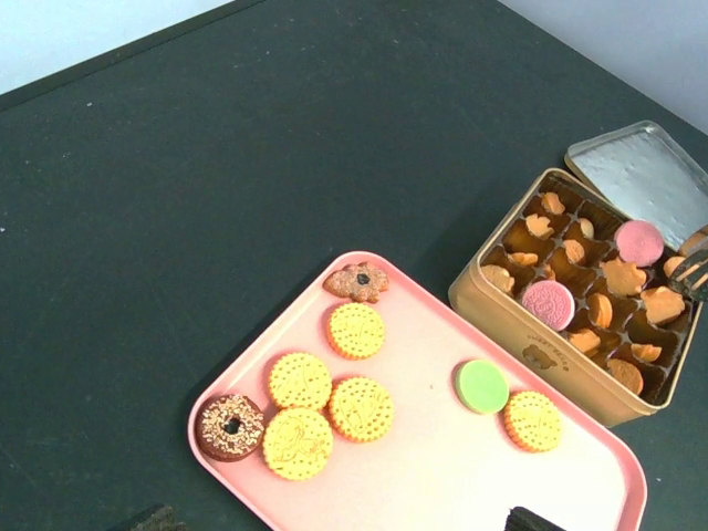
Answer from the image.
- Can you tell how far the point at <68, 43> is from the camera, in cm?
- 47.6 centimeters.
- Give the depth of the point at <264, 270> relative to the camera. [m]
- 0.404 meters.
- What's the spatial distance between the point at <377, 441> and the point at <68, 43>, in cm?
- 48.4 centimeters.
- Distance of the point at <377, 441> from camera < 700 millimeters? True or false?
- True.
